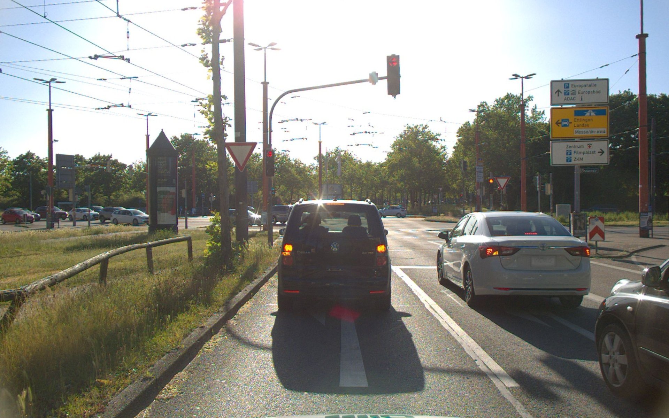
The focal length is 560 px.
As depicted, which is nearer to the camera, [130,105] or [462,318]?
[462,318]

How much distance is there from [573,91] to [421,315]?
17387 millimetres

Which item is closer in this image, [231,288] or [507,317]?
[507,317]

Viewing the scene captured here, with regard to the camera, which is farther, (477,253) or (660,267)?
(477,253)

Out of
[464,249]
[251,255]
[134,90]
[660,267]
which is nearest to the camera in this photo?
[660,267]

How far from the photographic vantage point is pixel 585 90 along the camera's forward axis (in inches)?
877

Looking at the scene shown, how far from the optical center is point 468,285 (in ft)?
30.9

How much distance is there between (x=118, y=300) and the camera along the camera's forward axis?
6992mm

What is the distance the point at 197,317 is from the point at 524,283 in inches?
181

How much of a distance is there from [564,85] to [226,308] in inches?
745

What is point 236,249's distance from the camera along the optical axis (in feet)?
42.5

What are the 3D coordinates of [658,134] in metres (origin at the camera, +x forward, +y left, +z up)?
(62.02, -35.15, 7.48)

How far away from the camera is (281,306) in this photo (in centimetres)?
870

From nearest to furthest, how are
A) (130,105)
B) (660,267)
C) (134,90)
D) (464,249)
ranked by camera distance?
1. (660,267)
2. (464,249)
3. (130,105)
4. (134,90)

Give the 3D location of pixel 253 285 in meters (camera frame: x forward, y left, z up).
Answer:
(10.11, 1.55, -1.38)

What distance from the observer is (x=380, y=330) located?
7.27 m

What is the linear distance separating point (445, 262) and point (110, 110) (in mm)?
16088

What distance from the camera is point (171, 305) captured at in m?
7.30

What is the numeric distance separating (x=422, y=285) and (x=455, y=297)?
4.95 ft

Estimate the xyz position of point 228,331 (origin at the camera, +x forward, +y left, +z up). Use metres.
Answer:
(6.99, 1.39, -1.49)

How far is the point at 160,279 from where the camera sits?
894cm

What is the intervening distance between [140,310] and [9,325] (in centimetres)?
283

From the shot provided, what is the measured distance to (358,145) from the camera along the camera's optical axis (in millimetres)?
36836
